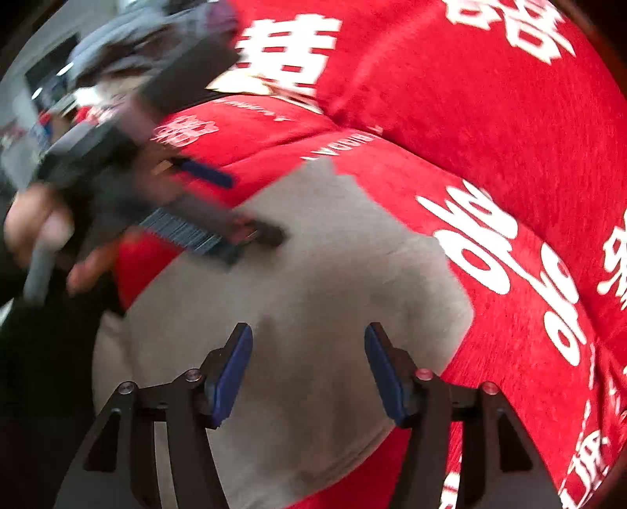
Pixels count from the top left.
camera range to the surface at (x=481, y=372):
15 centimeters.
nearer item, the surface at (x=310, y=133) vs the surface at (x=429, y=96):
The surface at (x=429, y=96).
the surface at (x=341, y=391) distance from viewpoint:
12 centimeters.
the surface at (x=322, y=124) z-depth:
47 centimeters.
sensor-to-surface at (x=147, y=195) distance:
9 centimeters.
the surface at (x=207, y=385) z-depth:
7 centimeters.
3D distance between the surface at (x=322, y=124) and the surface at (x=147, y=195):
49 centimeters.
